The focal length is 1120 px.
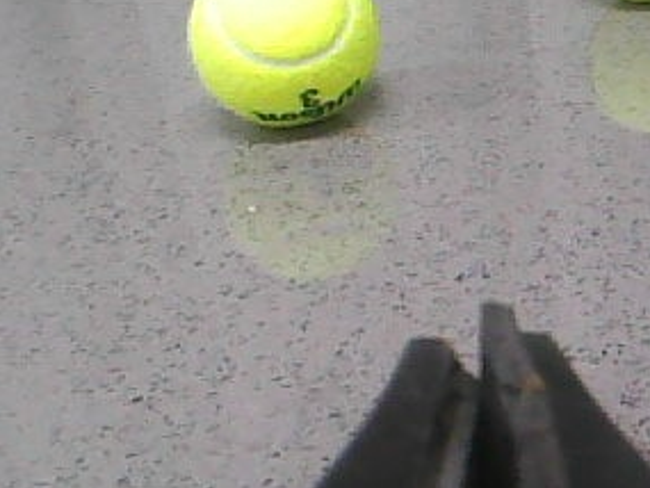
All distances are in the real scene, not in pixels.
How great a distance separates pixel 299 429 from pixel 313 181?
0.463 feet

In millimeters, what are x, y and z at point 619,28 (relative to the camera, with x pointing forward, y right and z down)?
(491, 133, -97)

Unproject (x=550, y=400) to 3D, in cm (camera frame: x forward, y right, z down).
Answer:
(9.8, 2.0, 1.4)

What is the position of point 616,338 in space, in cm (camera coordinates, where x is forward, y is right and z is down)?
(27.9, 7.4, 2.4)

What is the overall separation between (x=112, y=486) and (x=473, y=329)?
0.314ft

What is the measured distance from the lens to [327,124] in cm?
43.9

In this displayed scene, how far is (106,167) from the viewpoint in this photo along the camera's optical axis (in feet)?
1.427

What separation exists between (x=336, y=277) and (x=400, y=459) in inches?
9.49

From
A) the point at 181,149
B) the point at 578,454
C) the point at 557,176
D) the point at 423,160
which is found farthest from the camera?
the point at 181,149

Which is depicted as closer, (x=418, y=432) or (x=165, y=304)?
(x=418, y=432)

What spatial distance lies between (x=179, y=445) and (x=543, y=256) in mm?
117

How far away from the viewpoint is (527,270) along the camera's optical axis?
31.7cm

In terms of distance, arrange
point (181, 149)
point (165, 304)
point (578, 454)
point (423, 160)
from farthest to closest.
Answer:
1. point (181, 149)
2. point (423, 160)
3. point (165, 304)
4. point (578, 454)

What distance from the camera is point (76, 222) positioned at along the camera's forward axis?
393 mm

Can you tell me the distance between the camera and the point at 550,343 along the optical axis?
0.111 metres

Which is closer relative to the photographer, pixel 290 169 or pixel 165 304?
pixel 165 304

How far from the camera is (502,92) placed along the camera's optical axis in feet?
1.456

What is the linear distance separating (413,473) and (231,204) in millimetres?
303

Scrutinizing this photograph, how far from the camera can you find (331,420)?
270 mm

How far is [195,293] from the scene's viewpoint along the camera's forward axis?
0.337 m

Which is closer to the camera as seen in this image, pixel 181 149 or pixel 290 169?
pixel 290 169

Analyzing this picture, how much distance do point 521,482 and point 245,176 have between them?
1.065 ft

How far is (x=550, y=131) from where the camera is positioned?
1.321ft
